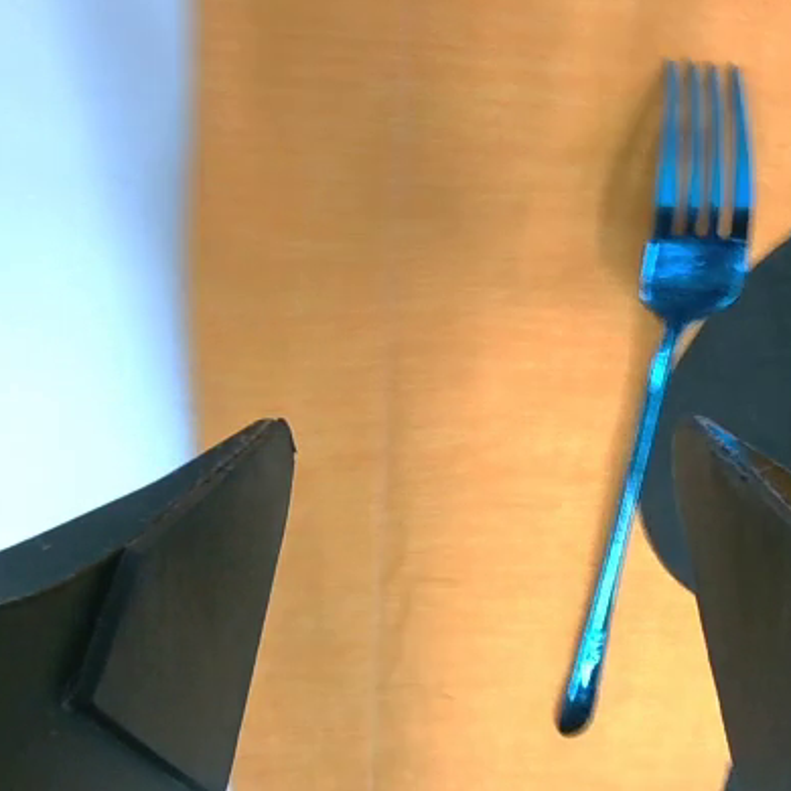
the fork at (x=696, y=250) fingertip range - 0.077 meters
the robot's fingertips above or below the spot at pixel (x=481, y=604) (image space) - above
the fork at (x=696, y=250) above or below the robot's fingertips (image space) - above
